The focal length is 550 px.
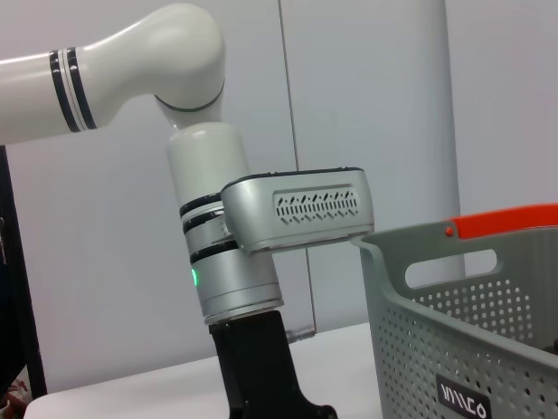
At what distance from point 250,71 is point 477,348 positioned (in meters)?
0.554

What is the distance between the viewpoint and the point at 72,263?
75.1 centimetres

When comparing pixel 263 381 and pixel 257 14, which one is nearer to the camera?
pixel 263 381

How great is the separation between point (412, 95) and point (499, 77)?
140mm

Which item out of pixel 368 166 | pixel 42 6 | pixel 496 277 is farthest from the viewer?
pixel 368 166

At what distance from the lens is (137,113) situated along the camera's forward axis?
752 mm

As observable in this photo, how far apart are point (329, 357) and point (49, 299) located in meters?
0.384

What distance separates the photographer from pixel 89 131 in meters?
0.737

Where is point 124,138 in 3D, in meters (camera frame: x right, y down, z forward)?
(-0.210, -0.096, 0.751)

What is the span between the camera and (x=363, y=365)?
0.699m

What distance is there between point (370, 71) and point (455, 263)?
352mm

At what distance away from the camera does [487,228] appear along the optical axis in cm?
57.2

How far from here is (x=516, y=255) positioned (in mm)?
576

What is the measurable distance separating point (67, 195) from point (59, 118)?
0.340m

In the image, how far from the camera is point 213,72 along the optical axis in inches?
17.27

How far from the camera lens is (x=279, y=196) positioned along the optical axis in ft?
1.243

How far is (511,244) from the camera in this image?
57.5 cm

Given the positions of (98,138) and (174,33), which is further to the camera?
(98,138)

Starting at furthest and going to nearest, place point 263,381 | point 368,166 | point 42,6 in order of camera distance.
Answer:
point 368,166 > point 42,6 > point 263,381

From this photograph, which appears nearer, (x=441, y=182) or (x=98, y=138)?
(x=98, y=138)

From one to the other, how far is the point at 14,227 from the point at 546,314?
2.125 ft

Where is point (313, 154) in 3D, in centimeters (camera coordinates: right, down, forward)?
(5.2, -8.4, 83.2)

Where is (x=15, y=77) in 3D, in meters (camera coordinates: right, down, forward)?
(-0.193, -0.097, 0.407)
